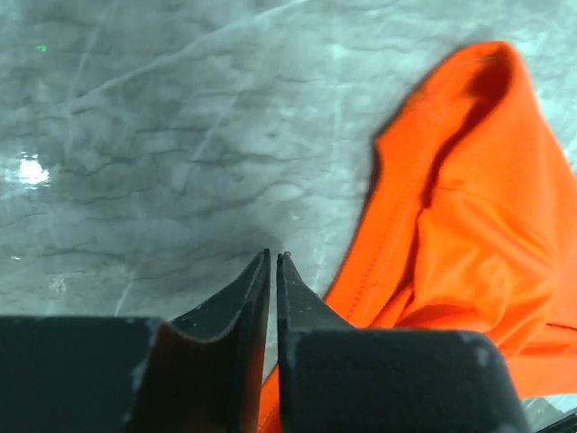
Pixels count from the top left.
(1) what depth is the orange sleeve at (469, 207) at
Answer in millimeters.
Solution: about 179 millimeters
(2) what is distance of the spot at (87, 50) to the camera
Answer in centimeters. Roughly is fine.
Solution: about 9 centimeters
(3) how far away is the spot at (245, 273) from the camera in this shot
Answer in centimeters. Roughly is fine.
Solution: about 12 centimeters
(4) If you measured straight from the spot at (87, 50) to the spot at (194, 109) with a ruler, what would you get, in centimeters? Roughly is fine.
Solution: about 3 centimeters
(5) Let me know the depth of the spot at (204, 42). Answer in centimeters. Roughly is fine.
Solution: about 11 centimeters
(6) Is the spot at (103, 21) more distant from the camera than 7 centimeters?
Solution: yes
